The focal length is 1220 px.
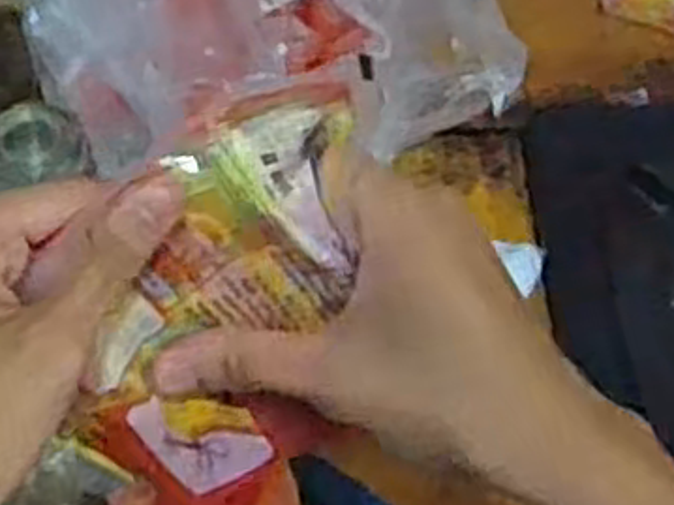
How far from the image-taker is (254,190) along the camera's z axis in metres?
0.356

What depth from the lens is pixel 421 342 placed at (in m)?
0.364

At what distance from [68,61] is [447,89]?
222 millimetres

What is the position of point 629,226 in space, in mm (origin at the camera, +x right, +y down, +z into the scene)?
(164, -15, 691)

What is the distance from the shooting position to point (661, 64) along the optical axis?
2.595ft

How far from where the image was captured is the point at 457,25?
0.611 metres

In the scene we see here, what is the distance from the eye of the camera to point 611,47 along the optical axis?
80.0 cm

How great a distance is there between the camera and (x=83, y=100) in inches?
26.70

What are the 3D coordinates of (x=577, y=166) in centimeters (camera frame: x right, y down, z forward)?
(13.9, -5.0, 71.0)

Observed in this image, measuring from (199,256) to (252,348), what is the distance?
0.037 metres

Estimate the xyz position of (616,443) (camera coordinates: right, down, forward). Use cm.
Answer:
(8.5, 5.8, 38.0)

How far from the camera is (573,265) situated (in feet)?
2.255

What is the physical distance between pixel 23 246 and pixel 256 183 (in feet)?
0.224

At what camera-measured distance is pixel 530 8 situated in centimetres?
82.6

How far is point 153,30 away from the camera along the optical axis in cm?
66.6
